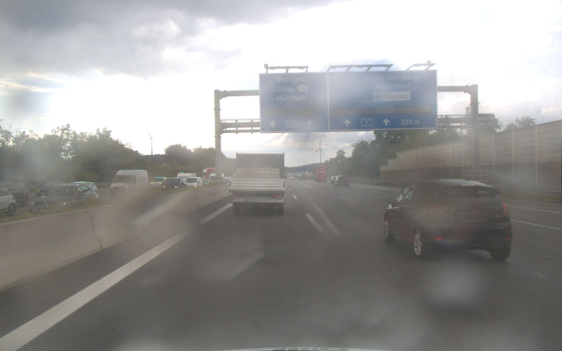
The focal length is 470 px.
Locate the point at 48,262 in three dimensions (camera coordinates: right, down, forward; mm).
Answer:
(-3678, 1330, 7324)

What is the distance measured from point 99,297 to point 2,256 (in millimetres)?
1576

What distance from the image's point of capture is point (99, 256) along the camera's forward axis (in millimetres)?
8873

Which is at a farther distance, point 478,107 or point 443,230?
point 478,107

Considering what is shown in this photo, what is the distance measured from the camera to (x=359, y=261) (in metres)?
8.66

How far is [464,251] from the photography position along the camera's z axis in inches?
275

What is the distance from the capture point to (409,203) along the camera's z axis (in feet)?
30.7

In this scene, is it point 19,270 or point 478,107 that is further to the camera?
point 478,107

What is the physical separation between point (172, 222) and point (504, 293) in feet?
37.2

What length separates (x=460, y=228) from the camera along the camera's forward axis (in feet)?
23.2

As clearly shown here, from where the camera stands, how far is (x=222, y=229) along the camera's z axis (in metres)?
13.4

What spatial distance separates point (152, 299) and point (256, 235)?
6.48 m

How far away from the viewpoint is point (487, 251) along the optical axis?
22.3 ft

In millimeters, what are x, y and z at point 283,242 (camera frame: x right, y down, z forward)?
(-54, 1538, 10876)

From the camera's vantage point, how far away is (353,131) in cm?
4554

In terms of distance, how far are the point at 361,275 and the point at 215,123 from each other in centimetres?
4085

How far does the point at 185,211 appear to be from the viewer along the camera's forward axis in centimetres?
1797

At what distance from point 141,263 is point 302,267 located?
9.19ft

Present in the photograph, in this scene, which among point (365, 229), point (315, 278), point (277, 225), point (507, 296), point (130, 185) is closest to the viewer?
point (507, 296)

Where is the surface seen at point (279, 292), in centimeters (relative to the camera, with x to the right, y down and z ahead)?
(-8, 150, 623)

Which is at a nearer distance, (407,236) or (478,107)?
(407,236)

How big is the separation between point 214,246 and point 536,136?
37236 mm

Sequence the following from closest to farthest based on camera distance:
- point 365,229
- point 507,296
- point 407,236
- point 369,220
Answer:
point 507,296, point 407,236, point 365,229, point 369,220
